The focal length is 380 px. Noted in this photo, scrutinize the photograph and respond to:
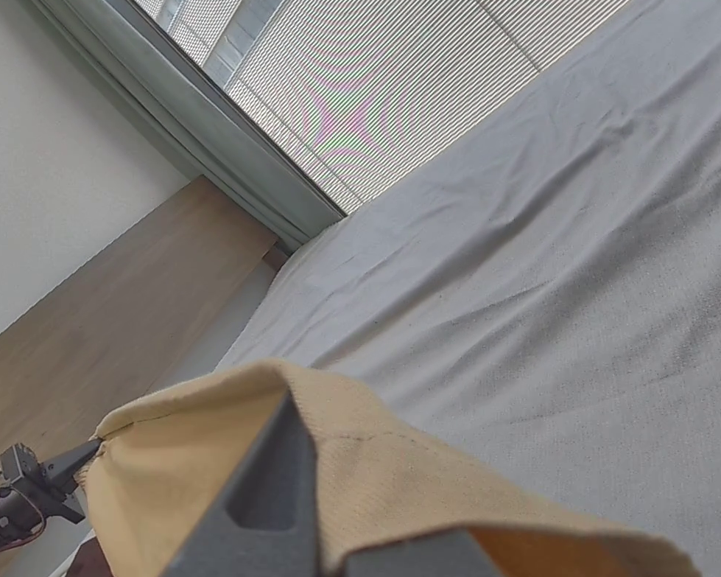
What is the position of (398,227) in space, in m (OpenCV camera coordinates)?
(0.081, -0.127, 0.810)

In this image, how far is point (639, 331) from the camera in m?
0.244

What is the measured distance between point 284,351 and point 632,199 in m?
0.637

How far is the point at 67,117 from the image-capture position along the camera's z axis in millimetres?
1070

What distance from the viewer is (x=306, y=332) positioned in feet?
2.466

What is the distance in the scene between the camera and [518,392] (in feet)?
0.989

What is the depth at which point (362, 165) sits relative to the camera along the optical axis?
126.5cm

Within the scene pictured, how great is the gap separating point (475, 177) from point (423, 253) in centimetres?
18.0

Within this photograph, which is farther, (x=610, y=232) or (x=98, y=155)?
(x=98, y=155)

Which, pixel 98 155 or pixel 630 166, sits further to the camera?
pixel 98 155

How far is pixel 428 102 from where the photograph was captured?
1.054 m

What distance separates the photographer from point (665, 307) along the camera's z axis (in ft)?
0.774

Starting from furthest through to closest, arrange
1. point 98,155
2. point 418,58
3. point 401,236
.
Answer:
point 98,155
point 418,58
point 401,236

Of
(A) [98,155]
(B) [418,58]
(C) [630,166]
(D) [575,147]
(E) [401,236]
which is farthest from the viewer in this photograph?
(A) [98,155]

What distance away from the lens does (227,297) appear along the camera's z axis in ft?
4.046

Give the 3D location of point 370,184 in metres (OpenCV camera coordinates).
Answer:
(0.039, -0.358, 1.306)

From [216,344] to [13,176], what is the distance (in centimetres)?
85.9

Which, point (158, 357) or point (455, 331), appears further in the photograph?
point (158, 357)

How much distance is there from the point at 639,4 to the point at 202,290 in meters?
1.376

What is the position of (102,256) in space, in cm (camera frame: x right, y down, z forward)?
(-76.9, -5.7, 100.3)

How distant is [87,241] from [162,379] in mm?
497

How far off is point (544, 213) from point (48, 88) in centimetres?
166.3

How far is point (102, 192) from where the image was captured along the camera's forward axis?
1.111 metres
